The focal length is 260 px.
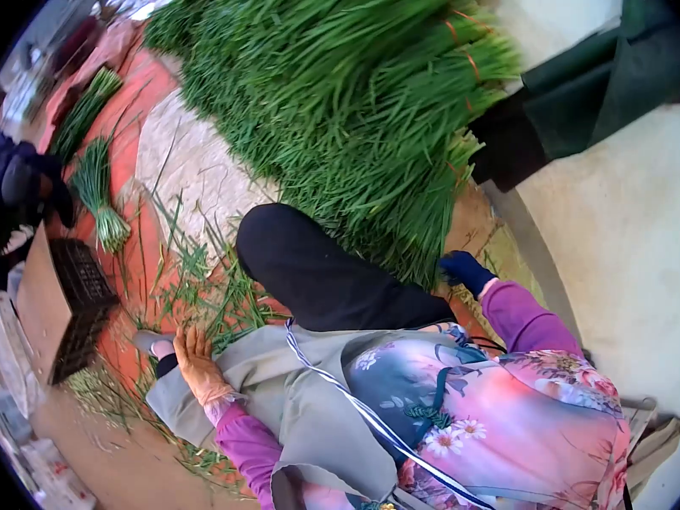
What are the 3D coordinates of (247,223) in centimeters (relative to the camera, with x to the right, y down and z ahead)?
(-13.5, -4.6, 36.1)

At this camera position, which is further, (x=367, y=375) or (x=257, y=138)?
(x=257, y=138)

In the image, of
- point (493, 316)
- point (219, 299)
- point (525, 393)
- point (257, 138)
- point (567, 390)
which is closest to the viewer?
point (567, 390)

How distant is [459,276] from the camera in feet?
1.674

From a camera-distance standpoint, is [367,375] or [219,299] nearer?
[367,375]

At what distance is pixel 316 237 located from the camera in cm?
35.1

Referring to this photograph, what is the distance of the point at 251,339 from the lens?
1.640ft

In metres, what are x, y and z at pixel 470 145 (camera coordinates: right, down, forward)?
(0.381, -0.328, 0.653)

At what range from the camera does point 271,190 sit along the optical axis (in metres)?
0.749

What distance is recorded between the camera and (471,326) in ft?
2.563

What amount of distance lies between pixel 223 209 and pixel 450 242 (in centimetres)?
74.4

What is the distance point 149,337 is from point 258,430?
0.600m

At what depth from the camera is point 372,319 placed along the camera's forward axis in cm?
34.4

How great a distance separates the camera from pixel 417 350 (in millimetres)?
260

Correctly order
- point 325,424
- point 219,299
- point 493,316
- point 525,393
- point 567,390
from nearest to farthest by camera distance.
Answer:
1. point 567,390
2. point 525,393
3. point 325,424
4. point 493,316
5. point 219,299

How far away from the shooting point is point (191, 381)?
350 millimetres

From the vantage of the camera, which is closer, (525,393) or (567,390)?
(567,390)

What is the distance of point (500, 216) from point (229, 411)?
98.3cm

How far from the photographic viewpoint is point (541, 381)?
139 millimetres

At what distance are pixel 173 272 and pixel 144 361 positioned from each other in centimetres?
35.4

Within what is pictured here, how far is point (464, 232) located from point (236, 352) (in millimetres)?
785

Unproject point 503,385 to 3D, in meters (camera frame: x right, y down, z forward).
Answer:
(0.135, 0.110, 0.165)

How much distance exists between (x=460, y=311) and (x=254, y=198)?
757 millimetres
